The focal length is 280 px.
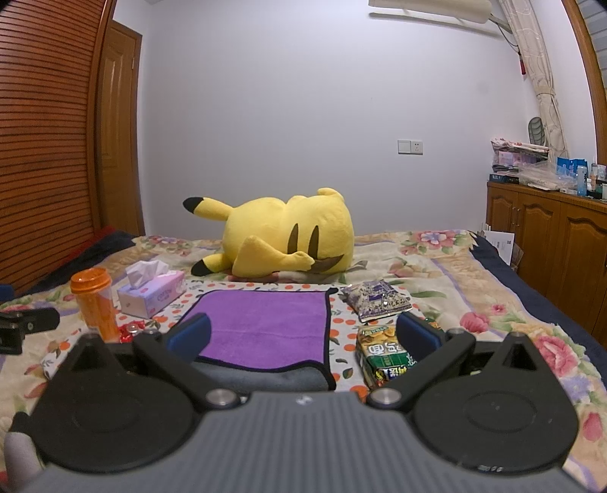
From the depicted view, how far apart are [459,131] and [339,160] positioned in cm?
87.4

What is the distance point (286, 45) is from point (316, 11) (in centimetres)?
36.7

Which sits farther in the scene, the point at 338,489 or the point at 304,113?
the point at 304,113

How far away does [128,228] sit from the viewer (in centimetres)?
178.0

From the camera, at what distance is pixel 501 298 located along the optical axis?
1.885 ft

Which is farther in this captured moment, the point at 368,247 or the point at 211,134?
the point at 211,134

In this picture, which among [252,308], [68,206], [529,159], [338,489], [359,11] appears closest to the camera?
[338,489]

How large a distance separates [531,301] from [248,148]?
175.9 centimetres

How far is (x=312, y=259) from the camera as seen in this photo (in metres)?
0.741

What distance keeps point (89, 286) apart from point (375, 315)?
0.522 m

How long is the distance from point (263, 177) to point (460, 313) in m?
1.552

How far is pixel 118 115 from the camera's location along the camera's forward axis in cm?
152.1

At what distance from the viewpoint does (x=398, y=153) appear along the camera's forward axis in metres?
1.682

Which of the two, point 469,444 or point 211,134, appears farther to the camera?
point 211,134

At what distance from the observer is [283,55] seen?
61.92 inches

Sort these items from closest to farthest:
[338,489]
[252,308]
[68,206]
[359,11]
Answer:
[338,489], [252,308], [68,206], [359,11]

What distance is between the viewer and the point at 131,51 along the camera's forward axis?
4.831 ft

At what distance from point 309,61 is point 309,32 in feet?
0.811

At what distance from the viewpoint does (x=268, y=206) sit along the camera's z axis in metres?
0.809

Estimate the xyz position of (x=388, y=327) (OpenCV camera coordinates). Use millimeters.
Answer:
(130, 121, 412)

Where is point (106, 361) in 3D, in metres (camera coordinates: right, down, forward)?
(-0.059, 0.033, 0.063)

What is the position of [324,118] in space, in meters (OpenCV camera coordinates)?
(0.130, -0.844, 1.674)

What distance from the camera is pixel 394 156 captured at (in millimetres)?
1690
